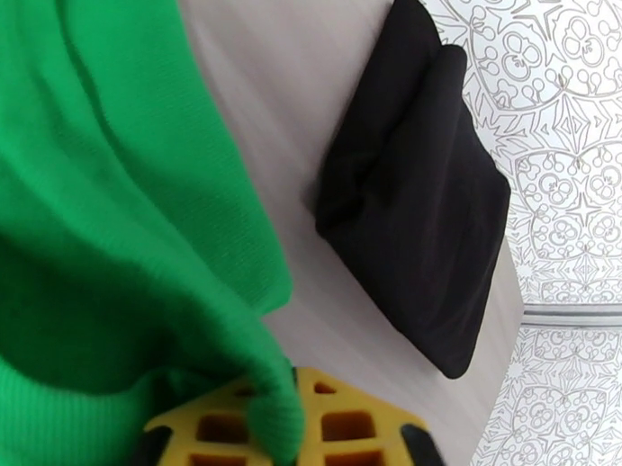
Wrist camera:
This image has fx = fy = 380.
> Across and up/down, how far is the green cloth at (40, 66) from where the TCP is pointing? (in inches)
3.0 inches left; 3.1 inches up
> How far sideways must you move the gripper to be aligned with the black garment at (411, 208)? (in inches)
2.3 inches right
